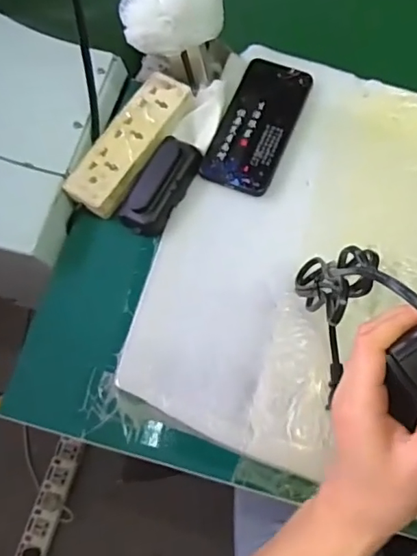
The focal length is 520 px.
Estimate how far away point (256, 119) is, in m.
0.554
